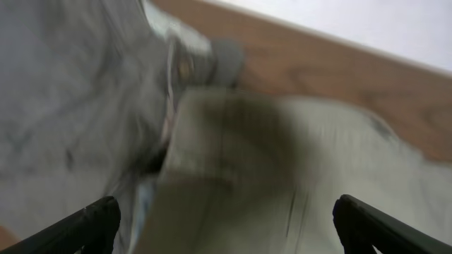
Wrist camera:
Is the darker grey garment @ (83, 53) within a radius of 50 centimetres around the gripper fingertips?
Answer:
Yes.
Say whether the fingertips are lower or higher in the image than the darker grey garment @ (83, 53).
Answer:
Lower.
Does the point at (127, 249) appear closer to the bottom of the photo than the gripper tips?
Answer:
Yes.
